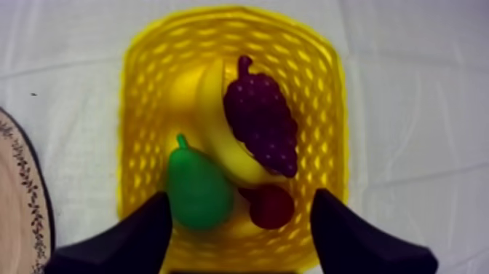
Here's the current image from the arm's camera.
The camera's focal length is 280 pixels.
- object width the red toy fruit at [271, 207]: 4.0 cm.
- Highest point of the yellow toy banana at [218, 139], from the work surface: 3.2 cm.
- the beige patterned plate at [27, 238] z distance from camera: 24.7 cm.
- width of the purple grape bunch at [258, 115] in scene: 5.6 cm.
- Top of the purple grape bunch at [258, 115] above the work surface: 4.7 cm.
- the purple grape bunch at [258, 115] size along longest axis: 11.5 cm.
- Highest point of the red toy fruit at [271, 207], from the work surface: 5.9 cm.
